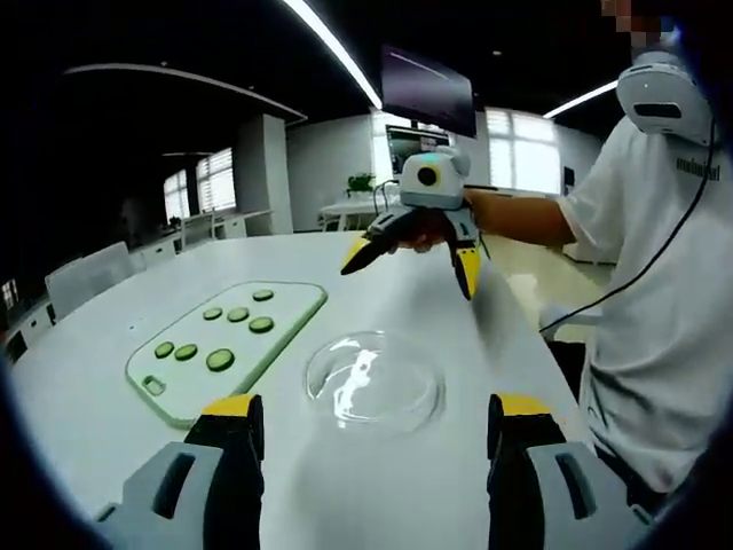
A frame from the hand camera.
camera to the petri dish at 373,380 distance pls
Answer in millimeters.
186 millimeters.
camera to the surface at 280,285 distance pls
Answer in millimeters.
381 millimeters.
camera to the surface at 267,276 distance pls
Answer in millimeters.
443 millimeters.
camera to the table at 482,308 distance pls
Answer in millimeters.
281 millimeters.
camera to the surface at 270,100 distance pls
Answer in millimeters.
2813 millimeters.
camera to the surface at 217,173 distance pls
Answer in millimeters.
4077 millimeters.
